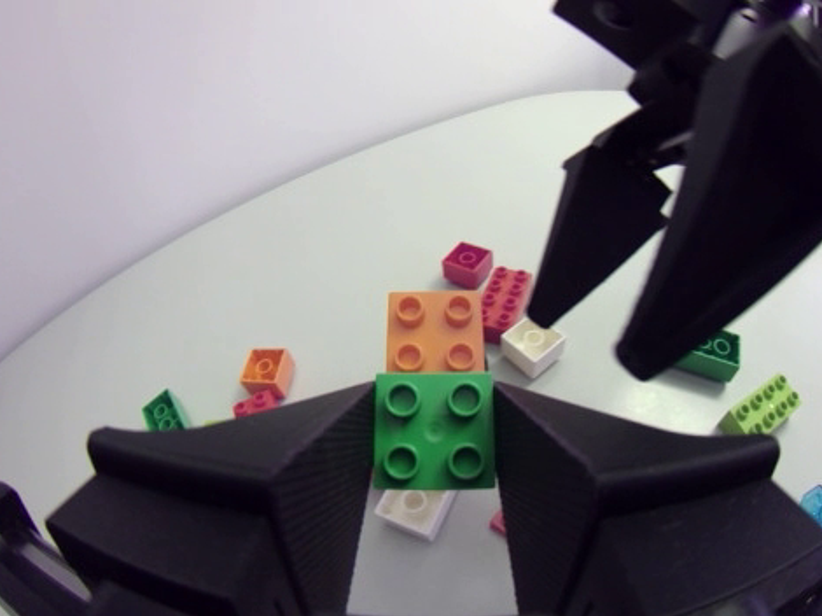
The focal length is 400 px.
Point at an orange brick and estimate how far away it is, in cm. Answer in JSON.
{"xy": [432, 333], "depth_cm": 13.0}
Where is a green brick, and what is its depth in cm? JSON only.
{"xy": [434, 429], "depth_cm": 9.9}
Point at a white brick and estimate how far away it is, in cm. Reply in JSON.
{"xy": [410, 510], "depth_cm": 18.3}
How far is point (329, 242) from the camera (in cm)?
41.2
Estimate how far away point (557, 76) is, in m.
0.766
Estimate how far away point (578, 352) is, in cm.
26.7
